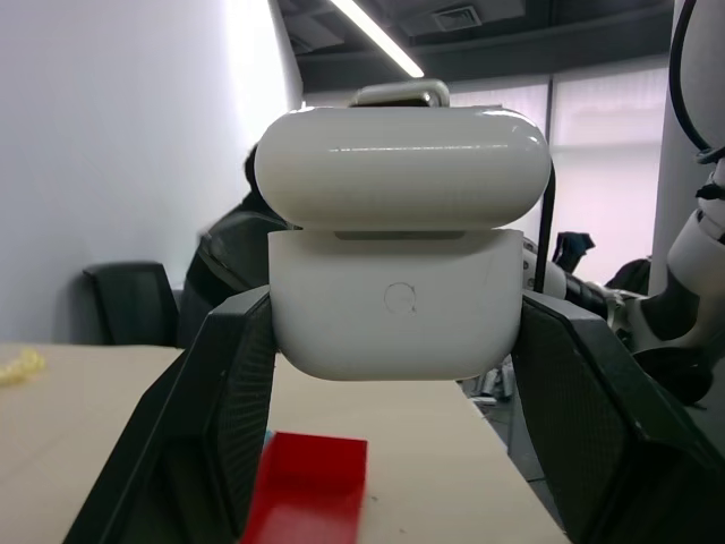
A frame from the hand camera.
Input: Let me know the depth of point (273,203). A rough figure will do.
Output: 8 cm
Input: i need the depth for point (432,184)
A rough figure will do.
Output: 7 cm
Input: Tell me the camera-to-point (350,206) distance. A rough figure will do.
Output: 8 cm
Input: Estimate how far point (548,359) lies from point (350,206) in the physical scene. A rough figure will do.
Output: 4 cm
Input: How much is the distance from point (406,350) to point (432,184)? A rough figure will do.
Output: 3 cm
